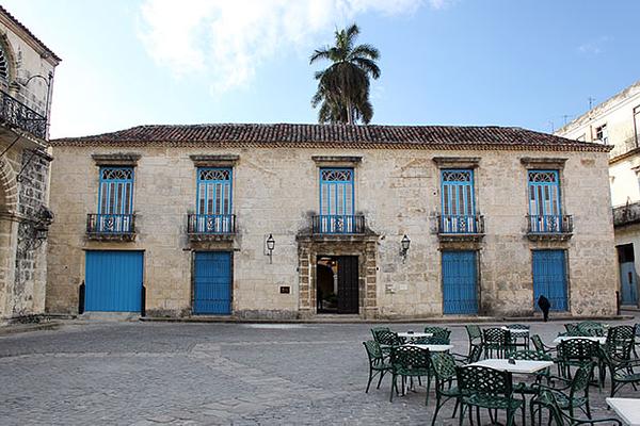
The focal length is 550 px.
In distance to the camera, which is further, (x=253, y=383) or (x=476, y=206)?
(x=476, y=206)

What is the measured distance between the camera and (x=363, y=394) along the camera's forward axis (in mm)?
7227

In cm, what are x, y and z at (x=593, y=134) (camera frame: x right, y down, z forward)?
(1505, -431, 3044)

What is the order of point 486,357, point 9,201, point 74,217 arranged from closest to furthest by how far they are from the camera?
point 486,357, point 9,201, point 74,217

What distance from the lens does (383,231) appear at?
2025 cm

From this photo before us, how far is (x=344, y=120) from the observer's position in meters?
33.2

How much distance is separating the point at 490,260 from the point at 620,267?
12.7m

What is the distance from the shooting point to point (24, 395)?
7148 millimetres

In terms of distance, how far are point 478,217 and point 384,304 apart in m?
4.72

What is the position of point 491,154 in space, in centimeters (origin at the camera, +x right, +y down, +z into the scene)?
(644, -219, 2083)

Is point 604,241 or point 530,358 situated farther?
point 604,241

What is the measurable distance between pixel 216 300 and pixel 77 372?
11.0 meters

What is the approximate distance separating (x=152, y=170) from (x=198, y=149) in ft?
6.11

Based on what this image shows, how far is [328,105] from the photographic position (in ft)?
109

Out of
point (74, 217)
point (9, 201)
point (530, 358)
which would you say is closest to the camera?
point (530, 358)

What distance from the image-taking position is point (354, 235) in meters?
19.9

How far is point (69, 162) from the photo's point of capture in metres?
20.1

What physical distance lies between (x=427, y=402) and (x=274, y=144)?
48.6ft

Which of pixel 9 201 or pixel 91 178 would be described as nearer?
pixel 9 201

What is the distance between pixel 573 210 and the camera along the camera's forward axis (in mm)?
20859

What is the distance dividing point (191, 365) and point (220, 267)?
10.4m

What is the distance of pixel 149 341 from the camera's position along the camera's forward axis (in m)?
13.4

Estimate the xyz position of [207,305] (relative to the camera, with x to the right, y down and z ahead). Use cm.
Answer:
(-404, 331, 1986)
